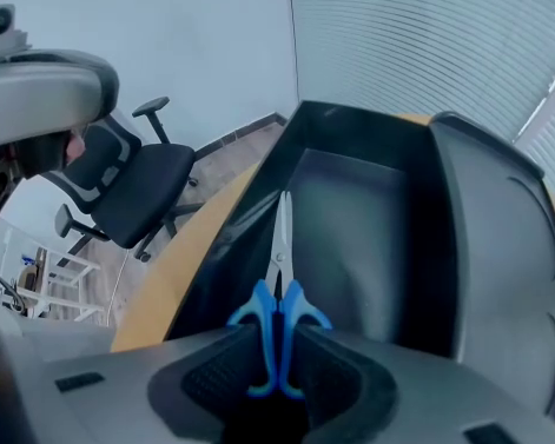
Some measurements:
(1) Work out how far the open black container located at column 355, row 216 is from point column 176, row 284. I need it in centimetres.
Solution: 15.8
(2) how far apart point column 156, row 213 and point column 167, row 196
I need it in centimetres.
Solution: 7.4
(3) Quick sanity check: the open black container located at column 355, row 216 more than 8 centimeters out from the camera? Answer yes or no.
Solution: yes
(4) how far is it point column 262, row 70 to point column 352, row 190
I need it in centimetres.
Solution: 127.2
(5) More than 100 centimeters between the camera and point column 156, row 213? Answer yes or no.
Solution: no
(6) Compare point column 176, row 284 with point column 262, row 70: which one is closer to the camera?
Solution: point column 176, row 284
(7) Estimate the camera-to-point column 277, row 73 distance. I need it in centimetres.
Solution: 103.4
